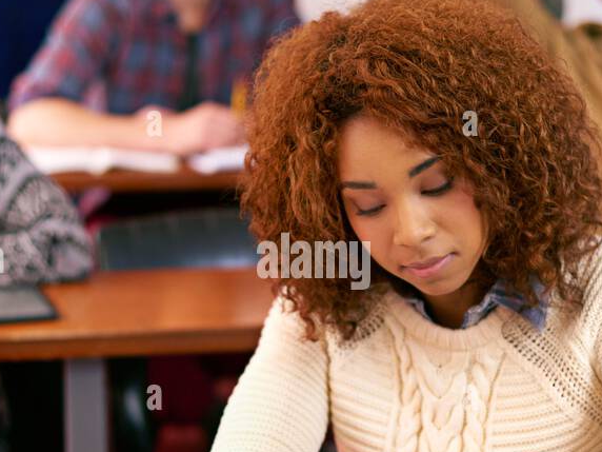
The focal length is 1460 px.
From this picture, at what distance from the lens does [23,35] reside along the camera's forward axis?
16.9 ft

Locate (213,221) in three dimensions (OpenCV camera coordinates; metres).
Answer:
(-0.17, -0.01, 2.88)

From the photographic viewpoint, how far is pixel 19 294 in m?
2.49

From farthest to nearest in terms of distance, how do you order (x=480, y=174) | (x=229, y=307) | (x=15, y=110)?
(x=15, y=110) → (x=229, y=307) → (x=480, y=174)

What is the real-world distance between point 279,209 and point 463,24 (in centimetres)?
26

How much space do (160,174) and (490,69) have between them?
2484 mm

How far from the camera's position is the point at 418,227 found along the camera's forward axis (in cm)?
138

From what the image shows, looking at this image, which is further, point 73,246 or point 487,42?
point 73,246

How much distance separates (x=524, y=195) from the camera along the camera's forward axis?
145 cm

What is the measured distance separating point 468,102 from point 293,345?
1.15 feet

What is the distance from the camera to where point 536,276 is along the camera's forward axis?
4.90 feet

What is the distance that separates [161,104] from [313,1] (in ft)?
2.33

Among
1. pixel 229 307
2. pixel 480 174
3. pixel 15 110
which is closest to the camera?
pixel 480 174

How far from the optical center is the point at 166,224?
2861 mm

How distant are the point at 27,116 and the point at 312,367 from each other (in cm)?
289

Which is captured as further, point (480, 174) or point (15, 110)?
point (15, 110)

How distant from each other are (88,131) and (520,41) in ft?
9.46

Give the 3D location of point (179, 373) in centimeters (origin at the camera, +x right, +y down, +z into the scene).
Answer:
(-24, 29, 290)

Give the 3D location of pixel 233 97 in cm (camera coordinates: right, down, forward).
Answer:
(-23, -43, 496)

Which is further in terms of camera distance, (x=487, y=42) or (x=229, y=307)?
(x=229, y=307)

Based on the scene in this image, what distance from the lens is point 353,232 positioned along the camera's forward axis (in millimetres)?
1518

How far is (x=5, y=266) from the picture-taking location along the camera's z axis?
2579 millimetres

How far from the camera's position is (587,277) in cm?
152
